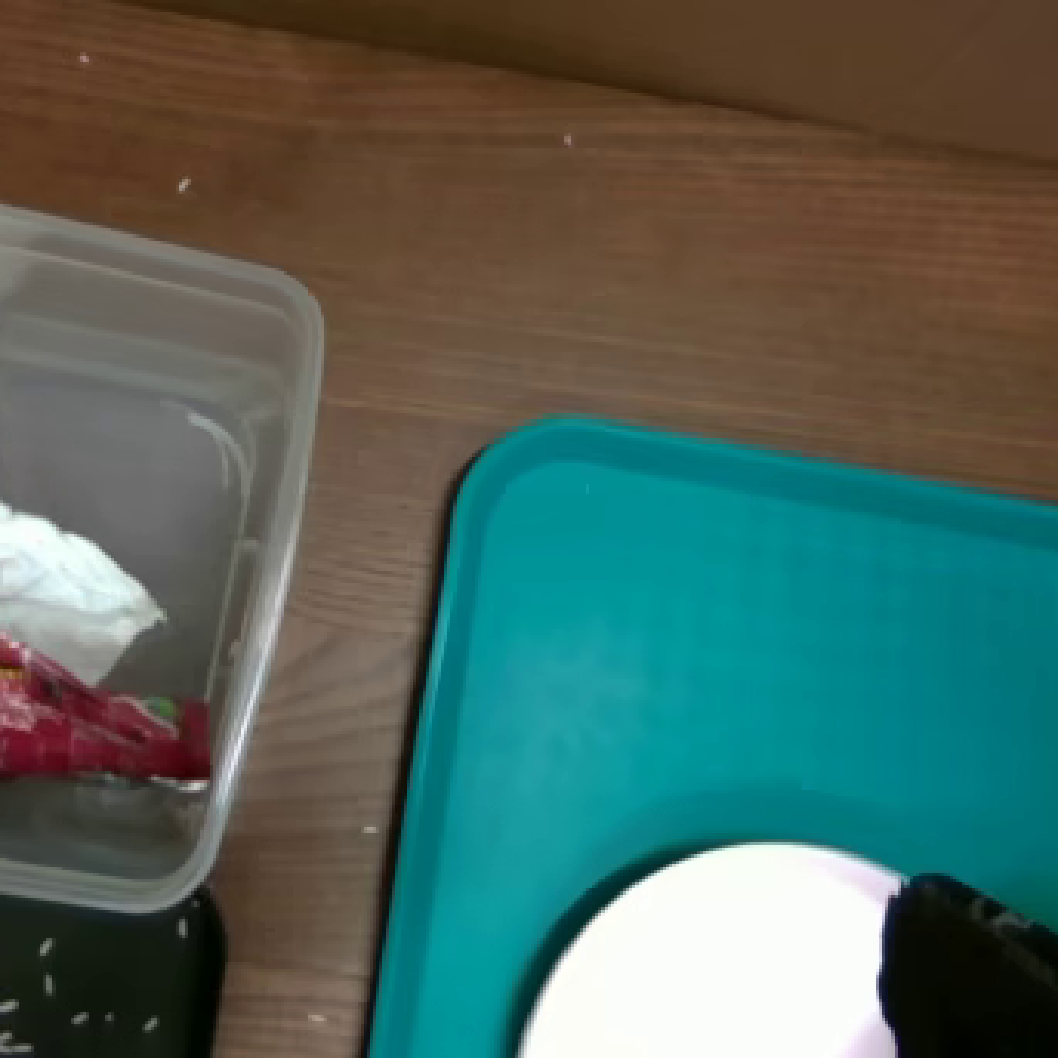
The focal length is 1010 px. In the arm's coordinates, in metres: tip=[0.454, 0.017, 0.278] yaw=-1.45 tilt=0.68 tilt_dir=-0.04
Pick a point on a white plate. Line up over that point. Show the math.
White plate: at (704, 1007)
Going straight down, the gripper lands at: (308, 809)
Offset right in the picture ≈ 0.145 m
Offset up in the picture ≈ -0.071 m
Picture right, in the arm's axes = (cos(yaw), sin(yaw)) = (cos(-1.45), sin(-1.45)) = (0.121, -0.993)
Picture up, in the arm's axes = (-sin(yaw), cos(yaw)) = (0.993, 0.121)
Move = offset right × picture right + offset up × picture up = 0.145 × (0.121, -0.993) + (-0.071) × (0.993, 0.121) = (-0.053, -0.153) m
Target = tip + move = (0.454, 0.017) + (-0.053, -0.153) = (0.401, -0.136) m
Distance to move = √((-0.053)² + (-0.153)²) = 0.162 m
Lined up before moving (within 0.02 m)? 0.162 ≥ 0.02, so no
